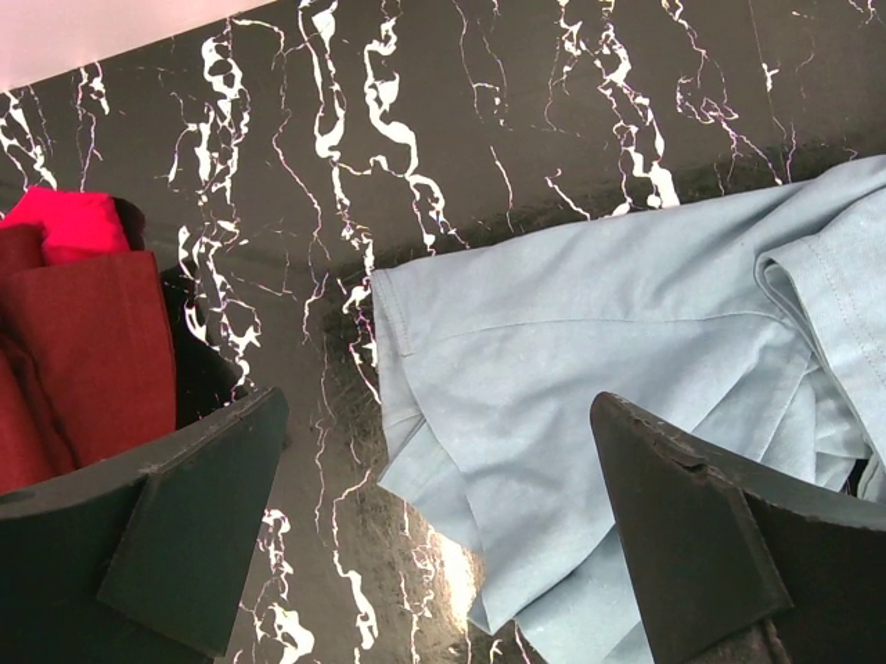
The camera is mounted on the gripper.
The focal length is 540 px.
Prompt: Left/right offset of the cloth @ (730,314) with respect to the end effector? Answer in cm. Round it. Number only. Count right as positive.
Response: +16

